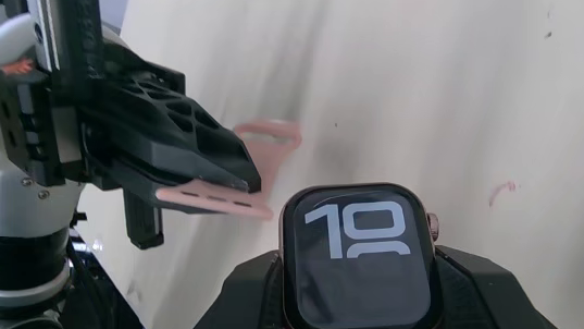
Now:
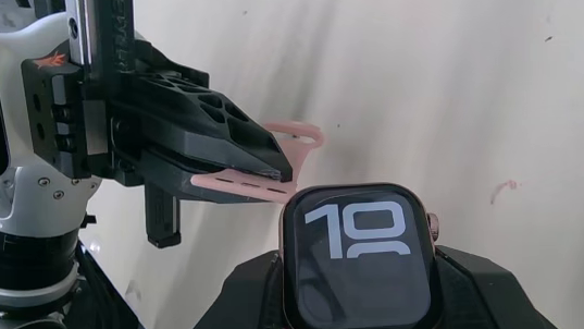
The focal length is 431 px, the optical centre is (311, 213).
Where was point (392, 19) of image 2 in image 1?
[384, 18]
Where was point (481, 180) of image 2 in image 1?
[471, 181]
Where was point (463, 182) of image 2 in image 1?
[454, 183]
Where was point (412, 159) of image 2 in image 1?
[404, 160]
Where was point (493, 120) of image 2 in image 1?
[483, 120]
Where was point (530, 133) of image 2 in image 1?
[519, 134]
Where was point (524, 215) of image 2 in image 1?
[514, 216]
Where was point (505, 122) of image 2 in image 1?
[495, 123]
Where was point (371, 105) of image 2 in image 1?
[363, 105]
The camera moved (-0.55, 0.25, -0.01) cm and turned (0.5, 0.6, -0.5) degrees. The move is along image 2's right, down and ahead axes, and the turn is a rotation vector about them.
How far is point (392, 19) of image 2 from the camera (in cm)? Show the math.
Same point in image 1: (384, 18)
Lens distortion: small
Corrected for the turn = (384, 18) rotated by (-0.5, -0.6, 0.5) degrees = (381, 23)
Disparity in x = 381 - 392 = -11 px
Pixels from centre = 381 - 311 = 70 px
Depth = (focal length * move right - pixels from centre * move ahead) / disparity = (431 * (-0.55) - 70 * (-0.01)) / (-11) = (-237.05 - (-0.7)) / (-11) = -236.35 / (-11) = 21.5 cm
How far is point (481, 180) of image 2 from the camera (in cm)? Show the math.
Same point in image 1: (471, 181)
Lens distortion: small
Corrected for the turn = (471, 181) rotated by (-0.5, -0.6, 0.5) degrees = (466, 186)
Disparity in x = 466 - 481 = -15 px
Pixels from centre = 466 - 311 = 155 px
Depth = (focal length * move right - pixels from centre * move ahead) / disparity = (431 * (-0.55) - 155 * (-0.01)) / (-15) = (-237.05 - (-1.55)) / (-15) = -235.5 / (-15) = 15.7 cm
